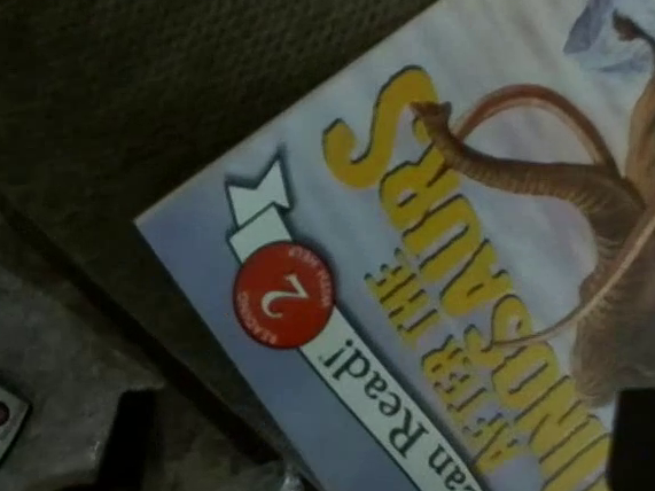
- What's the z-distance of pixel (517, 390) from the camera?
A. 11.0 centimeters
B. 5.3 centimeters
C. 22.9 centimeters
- C. 22.9 centimeters
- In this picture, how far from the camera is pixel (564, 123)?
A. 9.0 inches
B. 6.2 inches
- A. 9.0 inches
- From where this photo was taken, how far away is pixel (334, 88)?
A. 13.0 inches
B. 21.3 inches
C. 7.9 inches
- C. 7.9 inches
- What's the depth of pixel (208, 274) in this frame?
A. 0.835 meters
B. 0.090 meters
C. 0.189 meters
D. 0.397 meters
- C. 0.189 meters
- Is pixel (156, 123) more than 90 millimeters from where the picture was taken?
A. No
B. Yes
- B. Yes
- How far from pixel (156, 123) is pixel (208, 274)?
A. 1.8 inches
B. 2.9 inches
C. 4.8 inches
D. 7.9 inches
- A. 1.8 inches
